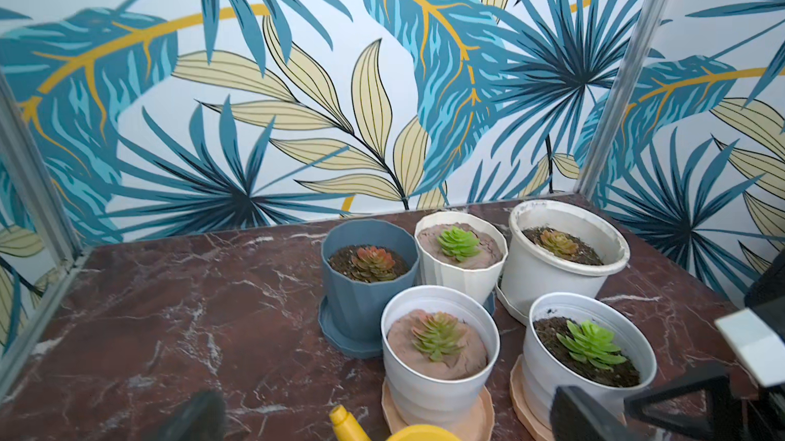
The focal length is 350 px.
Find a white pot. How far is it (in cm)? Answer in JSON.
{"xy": [430, 400], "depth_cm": 34.8}
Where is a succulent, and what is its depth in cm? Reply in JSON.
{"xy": [590, 344], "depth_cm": 38.5}
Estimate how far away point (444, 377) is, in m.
0.367
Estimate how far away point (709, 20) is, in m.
0.686
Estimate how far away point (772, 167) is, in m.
0.618
